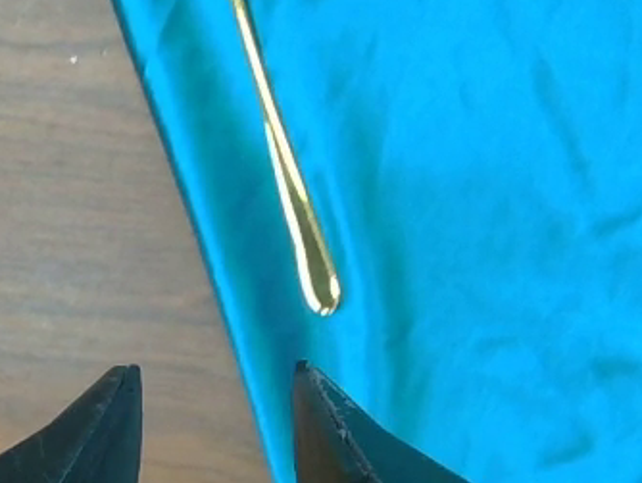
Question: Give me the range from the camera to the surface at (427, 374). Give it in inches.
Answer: The camera is separated from the surface at (427, 374) by 10.8 in.

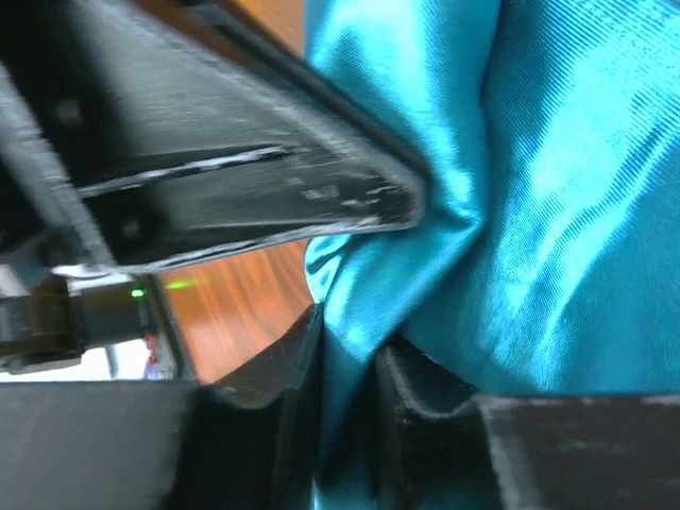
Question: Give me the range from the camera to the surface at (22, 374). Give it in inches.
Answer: The camera is separated from the surface at (22, 374) by 13.9 in.

